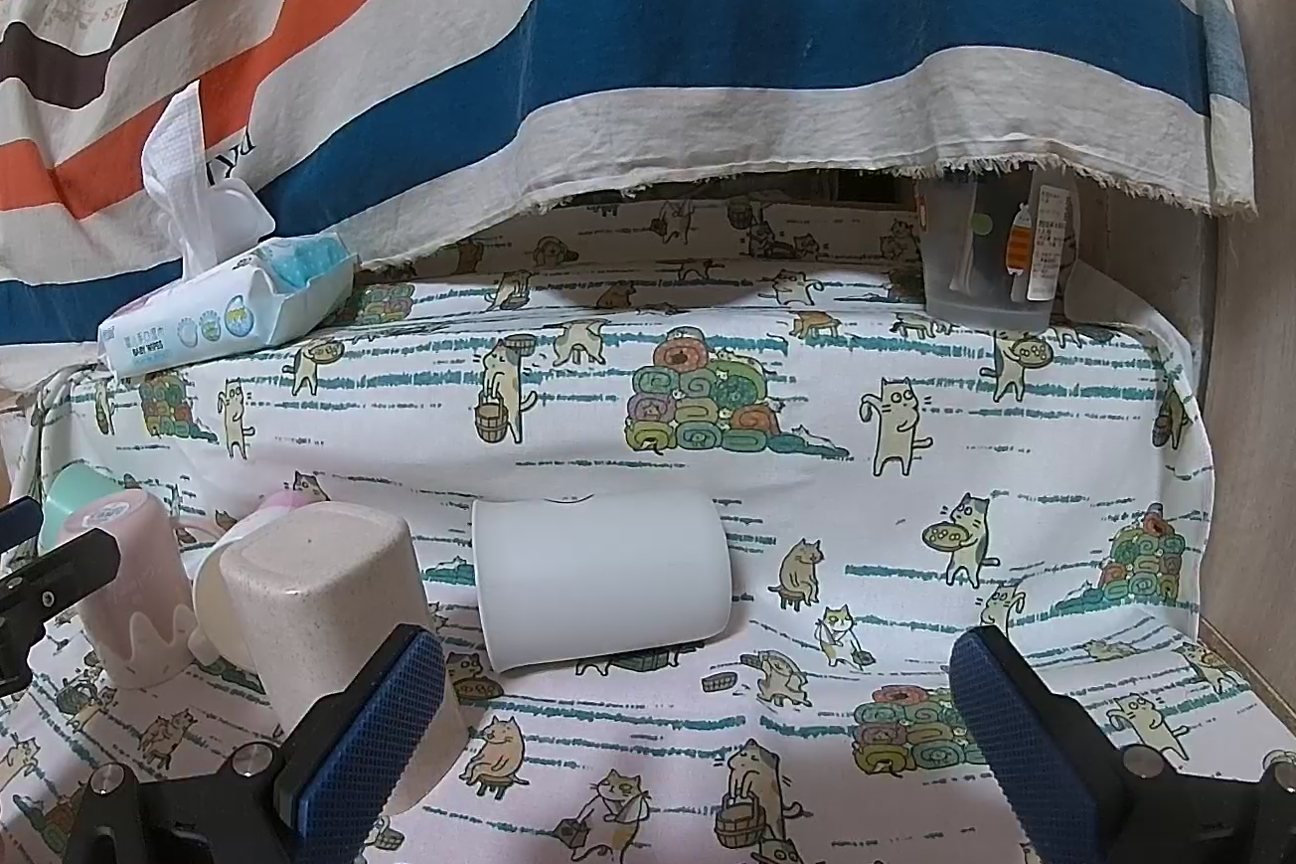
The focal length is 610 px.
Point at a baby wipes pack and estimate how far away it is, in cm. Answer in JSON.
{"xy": [243, 294], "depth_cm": 29.2}
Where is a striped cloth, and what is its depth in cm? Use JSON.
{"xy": [447, 7], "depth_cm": 27.0}
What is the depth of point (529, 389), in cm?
30.0
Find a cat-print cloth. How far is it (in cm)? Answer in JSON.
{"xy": [756, 847], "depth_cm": 17.7}
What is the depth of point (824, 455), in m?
0.305
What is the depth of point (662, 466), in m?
0.306
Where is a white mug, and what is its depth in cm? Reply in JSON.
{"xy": [601, 573], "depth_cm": 25.4}
